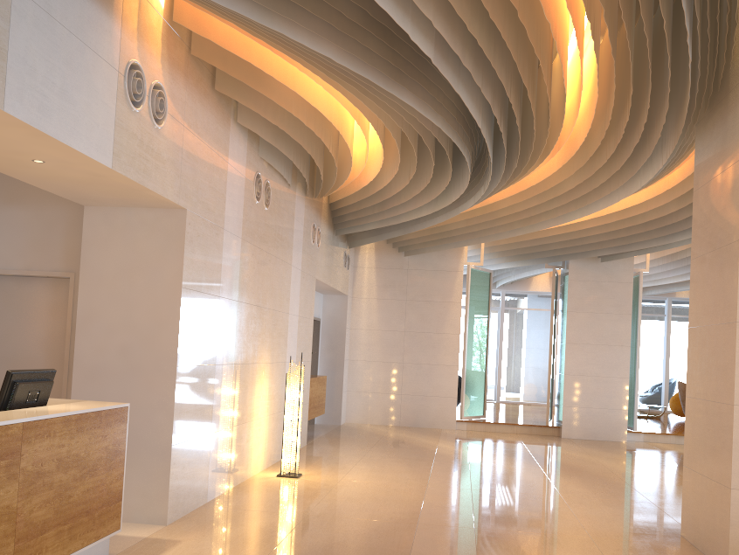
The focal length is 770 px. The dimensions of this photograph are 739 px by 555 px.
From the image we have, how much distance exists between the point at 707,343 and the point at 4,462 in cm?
537

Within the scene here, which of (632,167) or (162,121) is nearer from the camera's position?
(162,121)

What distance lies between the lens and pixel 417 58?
20.3 ft

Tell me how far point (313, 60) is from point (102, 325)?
276 cm

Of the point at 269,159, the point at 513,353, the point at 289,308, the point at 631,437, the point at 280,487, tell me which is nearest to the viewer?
the point at 280,487

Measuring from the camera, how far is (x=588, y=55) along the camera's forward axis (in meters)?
8.55

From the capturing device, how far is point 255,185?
8.51m

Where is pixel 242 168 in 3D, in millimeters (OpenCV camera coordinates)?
(-1301, -1114, 7999)

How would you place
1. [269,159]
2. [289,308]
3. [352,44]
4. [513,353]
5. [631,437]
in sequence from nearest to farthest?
[352,44], [269,159], [289,308], [631,437], [513,353]

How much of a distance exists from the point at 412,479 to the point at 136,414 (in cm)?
397

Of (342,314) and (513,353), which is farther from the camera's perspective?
(513,353)

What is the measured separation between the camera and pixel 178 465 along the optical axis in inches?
253

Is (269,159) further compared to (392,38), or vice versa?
(269,159)

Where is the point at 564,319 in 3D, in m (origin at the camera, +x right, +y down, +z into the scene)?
(3.95, 0.85, 15.64)

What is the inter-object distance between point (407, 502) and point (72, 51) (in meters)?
5.21

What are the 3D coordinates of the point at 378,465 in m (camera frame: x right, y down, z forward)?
(0.12, 2.49, 10.17)

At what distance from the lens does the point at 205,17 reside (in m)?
6.26

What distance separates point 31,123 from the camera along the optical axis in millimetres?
4146

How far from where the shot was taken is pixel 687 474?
679 centimetres

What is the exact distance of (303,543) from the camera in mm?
5890

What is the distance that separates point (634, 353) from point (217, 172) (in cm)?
1108

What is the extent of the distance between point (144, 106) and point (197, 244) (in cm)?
150

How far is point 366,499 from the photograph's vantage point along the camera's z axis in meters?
7.78
